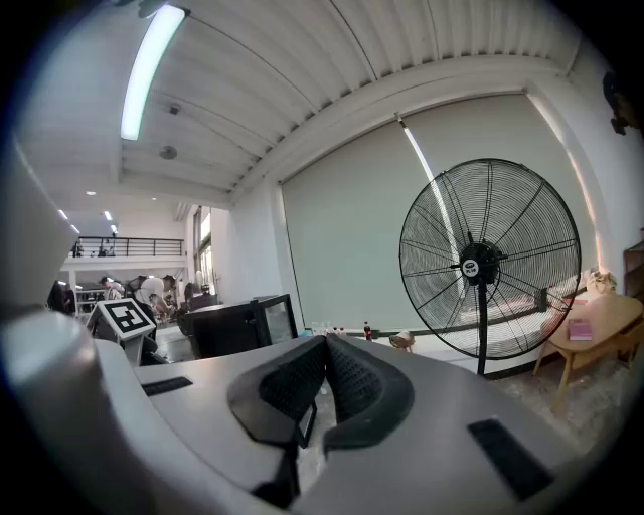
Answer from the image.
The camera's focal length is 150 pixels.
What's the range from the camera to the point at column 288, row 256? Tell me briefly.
Depth: 2.21 m.
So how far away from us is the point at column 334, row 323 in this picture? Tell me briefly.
1.85 m or so.
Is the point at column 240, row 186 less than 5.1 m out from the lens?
Yes.
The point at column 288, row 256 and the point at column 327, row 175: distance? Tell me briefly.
About 1.27 m, straight-line.
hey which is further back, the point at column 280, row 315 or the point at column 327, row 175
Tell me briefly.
The point at column 327, row 175 is more distant.
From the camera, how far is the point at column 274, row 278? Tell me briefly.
Close to 2.13 m.
